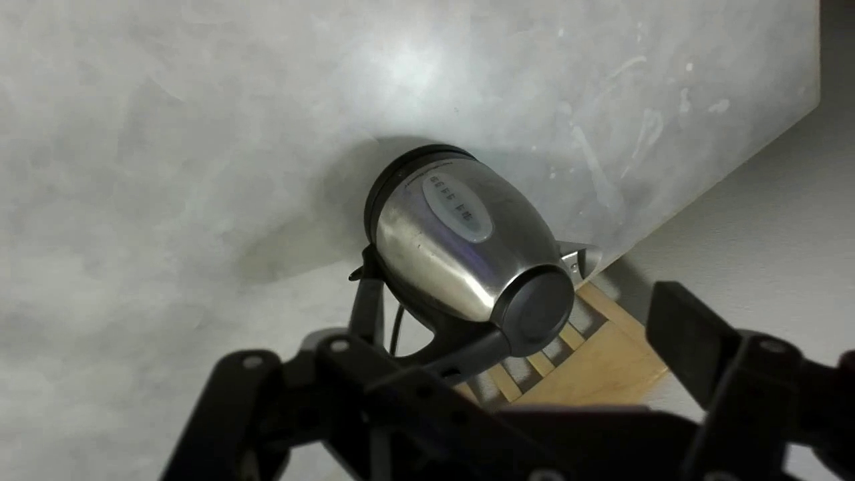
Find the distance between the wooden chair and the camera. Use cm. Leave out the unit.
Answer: 64.6
